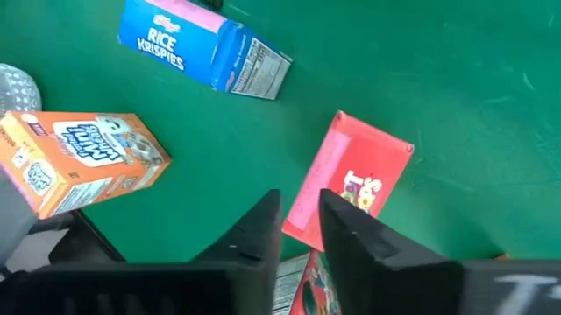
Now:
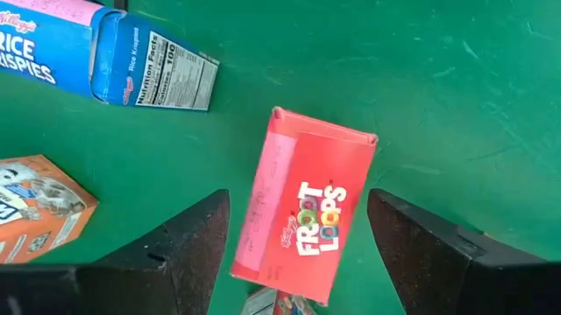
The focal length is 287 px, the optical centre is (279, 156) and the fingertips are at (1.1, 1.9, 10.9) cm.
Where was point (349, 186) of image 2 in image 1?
[384, 181]
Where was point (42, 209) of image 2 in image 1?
[135, 158]
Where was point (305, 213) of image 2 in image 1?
[347, 194]
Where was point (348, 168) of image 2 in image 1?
[386, 167]
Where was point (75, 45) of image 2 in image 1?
[204, 45]
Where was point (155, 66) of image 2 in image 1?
[250, 64]
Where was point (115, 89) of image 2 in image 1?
[222, 80]
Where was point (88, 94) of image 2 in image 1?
[204, 82]
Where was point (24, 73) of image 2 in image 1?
[163, 59]
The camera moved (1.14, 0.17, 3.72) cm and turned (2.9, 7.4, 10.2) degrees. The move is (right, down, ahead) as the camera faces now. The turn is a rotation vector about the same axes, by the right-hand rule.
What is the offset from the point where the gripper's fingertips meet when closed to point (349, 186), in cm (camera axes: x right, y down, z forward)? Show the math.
Match in image 1: (384, 181)
Lens distortion: small
Corrected for the turn = (384, 181) rotated by (-2.9, -7.4, -10.2) degrees = (348, 179)
Parallax in y = 179 − 186 = -7 px, too small to triangulate
Depth by eye ≈ 10.2 cm
Right of the camera = (x − centre x) × depth / focal length = (349 − 279) × 10.2 / 287 = 2.5 cm
Down from the camera = (y − centre y) × depth / focal length = (186 − 156) × 10.2 / 287 = 1.1 cm
From the fingertips = (right, down, depth) − fingertips = (2.5, 1.1, 10.2) − (1.1, 1.9, 10.9) = (1.4, -0.8, -0.7) cm
Between the fingers? yes
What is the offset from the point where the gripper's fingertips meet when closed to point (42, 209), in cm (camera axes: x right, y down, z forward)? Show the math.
Match in image 1: (135, 158)
Lens distortion: small
Corrected for the turn = (135, 158) rotated by (-2.9, -7.4, -10.2) degrees = (89, 204)
Parallax in x = 89 − 42 = 47 px
Pixels from centre = 89 − 279 = -190 px
Depth = (focal length × move right − pixels from centre × move ahead) / parallax = (287 × 1.14 − (-190) × 3.72) / 47 = (327.18 − (-706.8)) / 47 = 1033.98 / 47 = 22.0 cm
Right of the camera ≈ -18.5 cm
Down from the camera ≈ 4.1 cm
From the fingertips = (right, down, depth) − fingertips = (-18.5, 4.1, 22.0) − (1.1, 1.9, 10.9) = (-19.6, 2.2, 11.1) cm
Between the fingers? no
